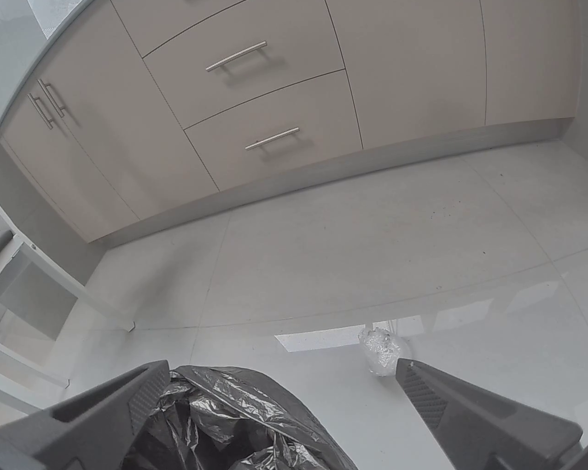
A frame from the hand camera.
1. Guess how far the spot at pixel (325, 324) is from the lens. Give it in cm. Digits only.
44.2
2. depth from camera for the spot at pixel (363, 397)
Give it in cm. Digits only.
32.6
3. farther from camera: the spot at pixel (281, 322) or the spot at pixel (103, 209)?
spot at pixel (103, 209)
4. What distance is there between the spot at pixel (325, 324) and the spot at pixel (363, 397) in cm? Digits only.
15.1
